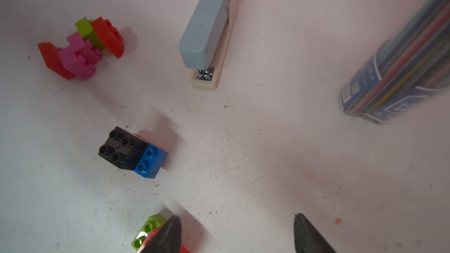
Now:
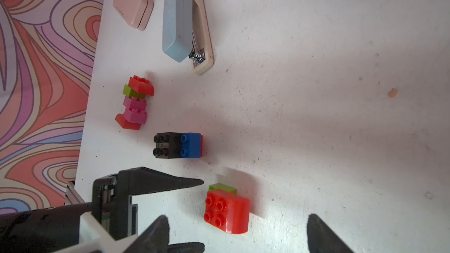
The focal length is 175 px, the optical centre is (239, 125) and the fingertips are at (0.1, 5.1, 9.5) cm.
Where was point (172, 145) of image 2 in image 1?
[131, 153]
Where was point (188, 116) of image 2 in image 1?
[155, 117]
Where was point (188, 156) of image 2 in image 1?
[143, 173]
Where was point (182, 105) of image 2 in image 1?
[155, 100]
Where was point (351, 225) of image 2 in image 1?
out of view
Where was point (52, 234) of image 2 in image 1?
out of view
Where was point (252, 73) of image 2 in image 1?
[248, 129]
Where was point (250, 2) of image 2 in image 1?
[275, 69]
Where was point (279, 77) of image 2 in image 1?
[269, 151]
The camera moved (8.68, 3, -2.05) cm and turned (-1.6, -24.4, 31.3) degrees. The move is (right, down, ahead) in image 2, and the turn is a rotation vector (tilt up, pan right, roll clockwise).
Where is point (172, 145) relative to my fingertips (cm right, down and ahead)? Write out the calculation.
In image 1: (131, 153)
Lens distortion: small
Corrected for the turn = (131, 153) rotated by (1.6, 24.4, -31.3) degrees = (238, 172)
Parallax in x = 238 - 172 = 66 px
Pixels from centre = 238 - 239 = -1 px
Depth = (focal length · move right - pixels from centre · move ahead) / parallax = (175 · 8.68 - (-1) · (-2.05)) / 66 = (1519 - 2.05) / 66 = 1516.95 / 66 = 23.0 cm
Right of the camera ≈ -8.9 cm
Down from the camera ≈ 2.5 cm
Offset = (right, down, depth) - fingertips = (-8.9, 2.5, 23.0) - (0.1, 5.1, 9.5) = (-9.0, -2.6, 13.5) cm
If I closed now, would that point be between the fingertips? no
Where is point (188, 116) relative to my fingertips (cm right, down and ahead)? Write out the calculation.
In image 1: (155, 117)
Lens distortion: small
Corrected for the turn = (155, 117) rotated by (1.6, 24.4, -31.3) degrees = (238, 135)
Parallax in x = 238 - 188 = 50 px
Pixels from centre = 238 - 239 = -1 px
Depth = (focal length · move right - pixels from centre · move ahead) / parallax = (175 · 8.68 - (-1) · (-2.05)) / 50 = (1519 - 2.05) / 50 = 1516.95 / 50 = 30.3 cm
Right of the camera ≈ -8.9 cm
Down from the camera ≈ -1.4 cm
Offset = (right, down, depth) - fingertips = (-8.9, -1.4, 30.3) - (0.1, 5.1, 9.5) = (-9.0, -6.5, 20.8) cm
If I closed now, would that point be between the fingertips? no
